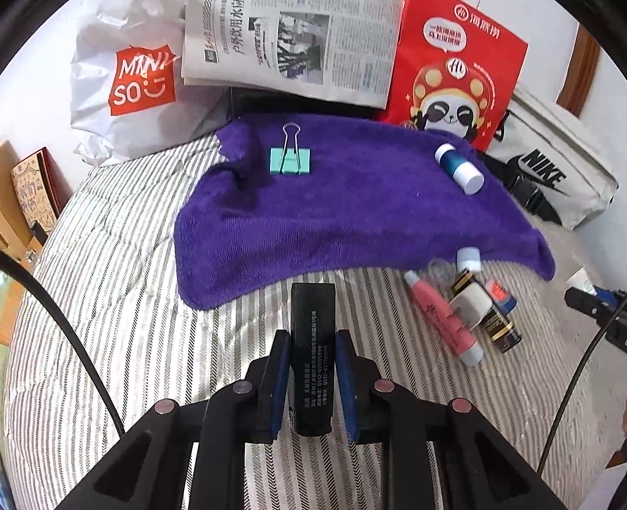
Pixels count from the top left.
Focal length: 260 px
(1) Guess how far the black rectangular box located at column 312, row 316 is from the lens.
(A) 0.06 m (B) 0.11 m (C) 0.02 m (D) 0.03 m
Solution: (B)
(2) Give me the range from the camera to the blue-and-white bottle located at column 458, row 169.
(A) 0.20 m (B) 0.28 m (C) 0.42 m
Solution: (B)
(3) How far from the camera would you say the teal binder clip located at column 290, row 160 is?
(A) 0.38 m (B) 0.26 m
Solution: (B)
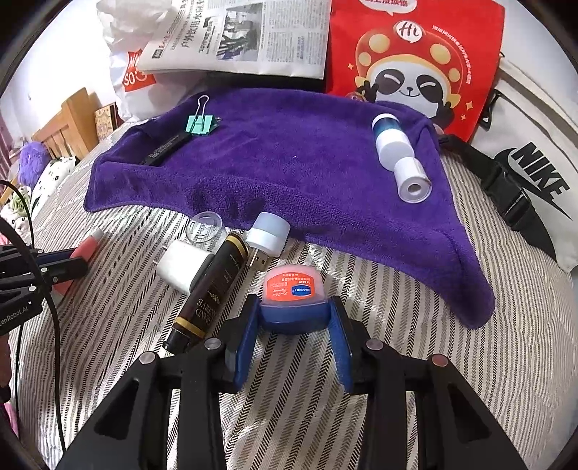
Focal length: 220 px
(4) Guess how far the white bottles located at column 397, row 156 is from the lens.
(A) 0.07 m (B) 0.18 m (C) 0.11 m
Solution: (B)
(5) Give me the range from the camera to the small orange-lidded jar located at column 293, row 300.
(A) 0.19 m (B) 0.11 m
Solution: (B)
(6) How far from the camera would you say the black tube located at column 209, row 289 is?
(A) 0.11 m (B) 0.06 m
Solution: (A)
